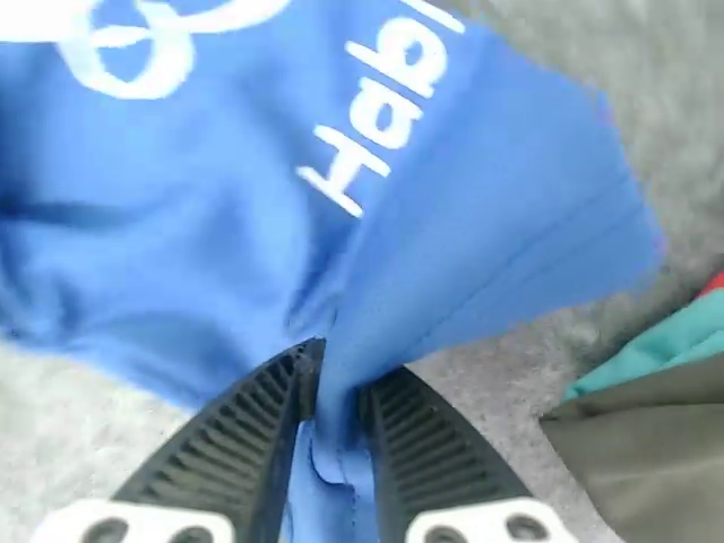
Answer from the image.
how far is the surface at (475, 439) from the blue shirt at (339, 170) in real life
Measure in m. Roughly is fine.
0.09

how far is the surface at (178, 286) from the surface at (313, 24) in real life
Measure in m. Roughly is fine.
0.09

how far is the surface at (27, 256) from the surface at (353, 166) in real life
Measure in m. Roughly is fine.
0.10

